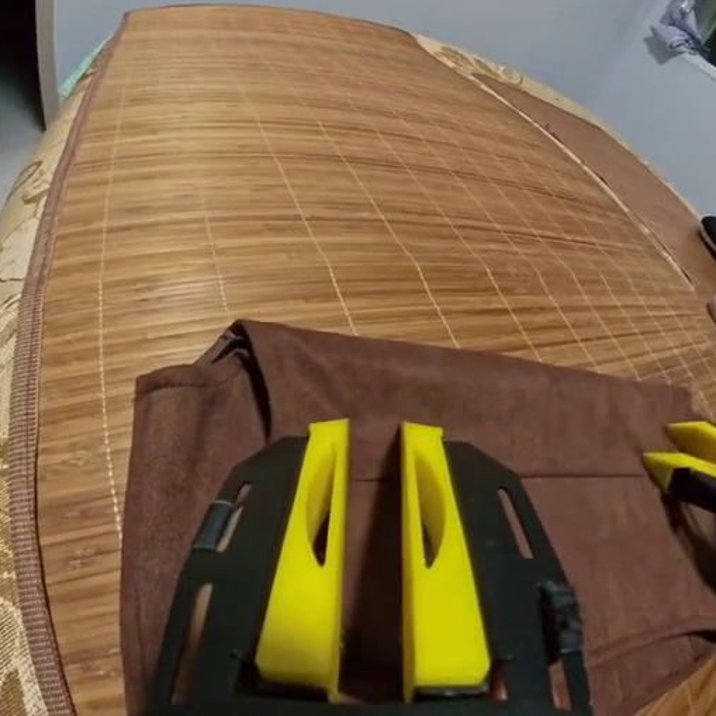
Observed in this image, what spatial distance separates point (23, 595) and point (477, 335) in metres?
0.319

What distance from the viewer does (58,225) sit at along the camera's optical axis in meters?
0.243

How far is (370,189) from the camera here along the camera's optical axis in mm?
376

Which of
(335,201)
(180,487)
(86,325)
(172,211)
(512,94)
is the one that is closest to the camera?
(180,487)

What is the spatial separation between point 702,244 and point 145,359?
4.225 feet

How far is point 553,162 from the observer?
2.132 feet

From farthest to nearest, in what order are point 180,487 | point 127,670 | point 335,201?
point 335,201 → point 180,487 → point 127,670

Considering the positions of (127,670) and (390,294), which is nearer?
(127,670)

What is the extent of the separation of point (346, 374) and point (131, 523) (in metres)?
0.128

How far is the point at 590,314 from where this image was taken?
1.224 ft

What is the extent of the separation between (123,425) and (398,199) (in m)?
0.317

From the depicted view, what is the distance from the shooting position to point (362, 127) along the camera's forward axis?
473 mm

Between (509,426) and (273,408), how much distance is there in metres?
0.139

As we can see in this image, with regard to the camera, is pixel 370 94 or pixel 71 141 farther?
pixel 370 94

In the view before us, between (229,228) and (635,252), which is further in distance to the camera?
(635,252)

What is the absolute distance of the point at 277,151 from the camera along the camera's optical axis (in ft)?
1.238

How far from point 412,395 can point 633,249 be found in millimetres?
551

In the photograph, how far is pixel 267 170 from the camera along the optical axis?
34.8 centimetres

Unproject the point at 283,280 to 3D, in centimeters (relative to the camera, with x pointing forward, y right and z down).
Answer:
(26.5, -4.9, -5.3)

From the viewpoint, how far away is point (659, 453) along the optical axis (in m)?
0.247

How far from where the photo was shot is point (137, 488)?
5.73 inches

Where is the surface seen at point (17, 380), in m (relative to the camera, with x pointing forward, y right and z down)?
(0.170, -0.184, 0.003)

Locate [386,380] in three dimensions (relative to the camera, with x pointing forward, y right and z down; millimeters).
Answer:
(217, 15, 12)
